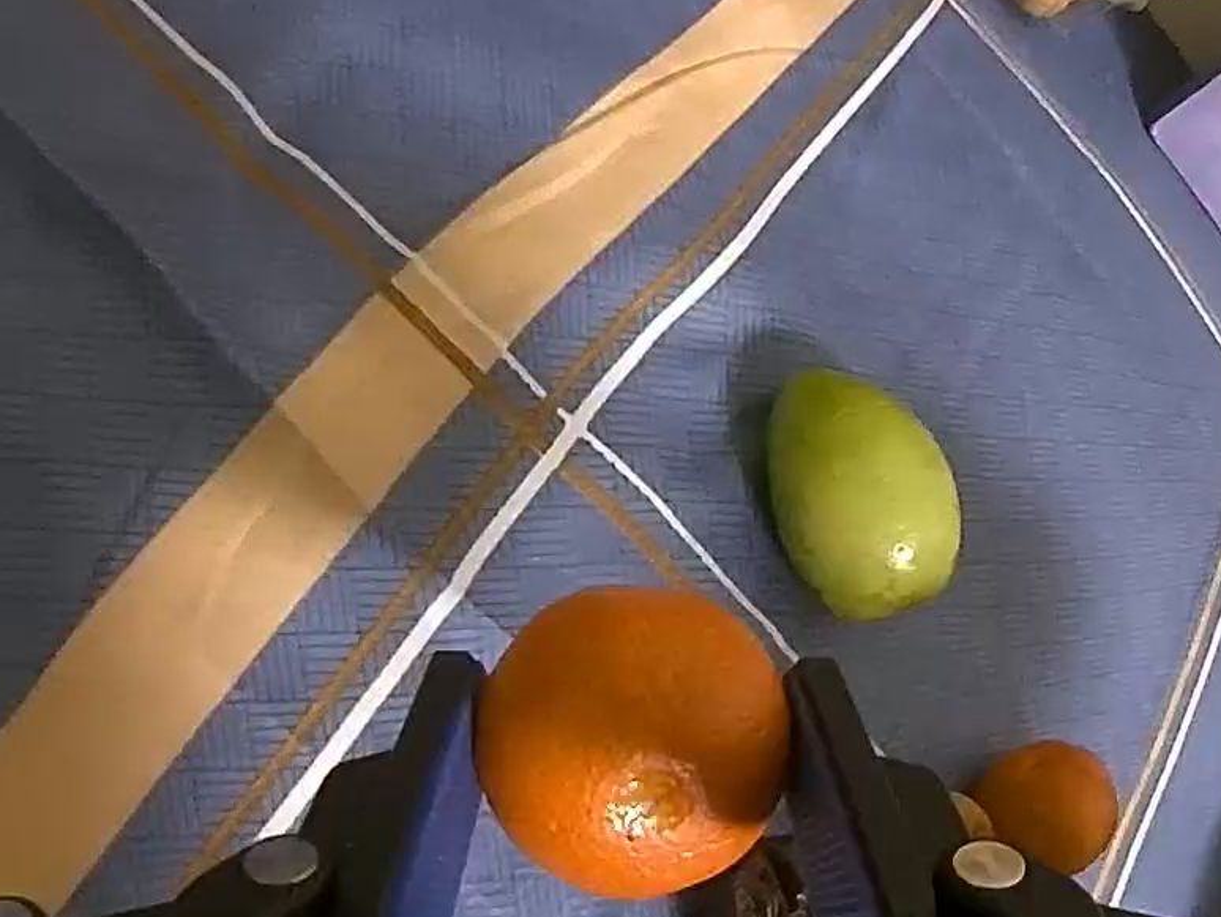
Q1. Suppose the picture is shown in a mirror. Does the green fruit at x=863, y=491 then appear on the left?
A1. yes

Q2. Subtracting the camera distance of the small orange at x=627, y=718 from that of the green fruit at x=863, y=491, is the result negative or positive?
A2. positive

Q3. To crop this photo so the green fruit at x=863, y=491 is cut out but the small orange at x=627, y=718 stays in, which side should be trimmed: right or left?
A3. right

Q4. Would the small orange at x=627, y=718 need a longer hook than the green fruit at x=863, y=491 to pull it in to the camera?
A4. no

